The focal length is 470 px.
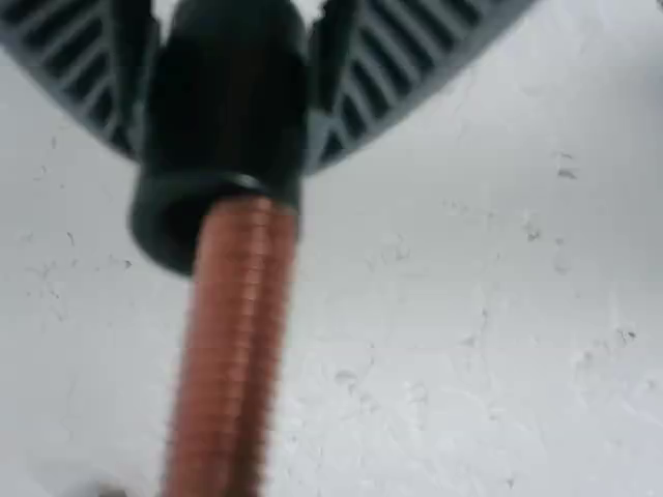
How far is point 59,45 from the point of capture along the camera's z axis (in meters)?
0.08

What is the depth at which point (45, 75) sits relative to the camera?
8.6 cm

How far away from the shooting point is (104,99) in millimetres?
95

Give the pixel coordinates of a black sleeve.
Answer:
(223, 135)

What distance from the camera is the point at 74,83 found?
3.53 inches
